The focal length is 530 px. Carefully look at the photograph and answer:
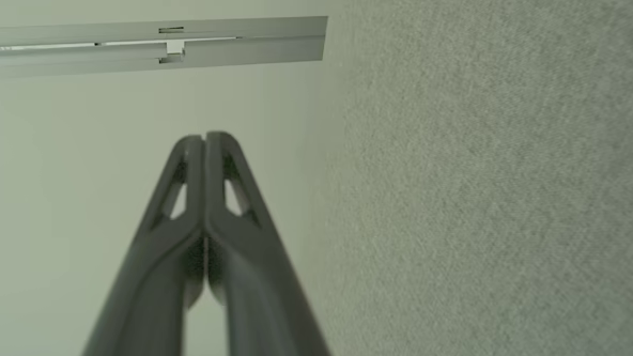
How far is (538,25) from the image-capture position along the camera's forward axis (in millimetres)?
188

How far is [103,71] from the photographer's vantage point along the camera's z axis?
690 mm

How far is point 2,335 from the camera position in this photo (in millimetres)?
924

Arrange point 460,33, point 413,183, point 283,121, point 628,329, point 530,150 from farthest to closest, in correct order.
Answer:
point 283,121
point 413,183
point 460,33
point 530,150
point 628,329

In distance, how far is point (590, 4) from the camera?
168mm

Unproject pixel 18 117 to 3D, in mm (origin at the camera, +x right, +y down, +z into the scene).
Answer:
(-424, -82, 687)

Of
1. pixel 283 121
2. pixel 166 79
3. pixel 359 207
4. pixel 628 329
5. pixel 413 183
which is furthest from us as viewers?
pixel 283 121

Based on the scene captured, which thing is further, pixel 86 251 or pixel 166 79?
pixel 86 251

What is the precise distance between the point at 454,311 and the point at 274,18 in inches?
22.09

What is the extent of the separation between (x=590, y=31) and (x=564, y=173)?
0.045 metres

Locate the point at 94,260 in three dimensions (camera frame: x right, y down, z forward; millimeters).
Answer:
(-384, 150, 891)

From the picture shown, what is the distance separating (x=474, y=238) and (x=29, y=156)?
0.696 metres

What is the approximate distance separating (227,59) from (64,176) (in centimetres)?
31.8

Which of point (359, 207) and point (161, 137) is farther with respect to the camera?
point (161, 137)

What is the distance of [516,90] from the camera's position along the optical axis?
0.663ft

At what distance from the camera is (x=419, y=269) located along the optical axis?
0.926 ft

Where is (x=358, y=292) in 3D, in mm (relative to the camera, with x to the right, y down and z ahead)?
(25, 72, 362)

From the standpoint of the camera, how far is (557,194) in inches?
7.52

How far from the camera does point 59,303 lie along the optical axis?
0.919 meters

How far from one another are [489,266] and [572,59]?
88 millimetres

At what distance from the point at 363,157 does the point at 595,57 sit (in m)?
0.184

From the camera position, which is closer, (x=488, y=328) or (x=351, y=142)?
(x=488, y=328)

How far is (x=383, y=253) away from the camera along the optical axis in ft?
1.053
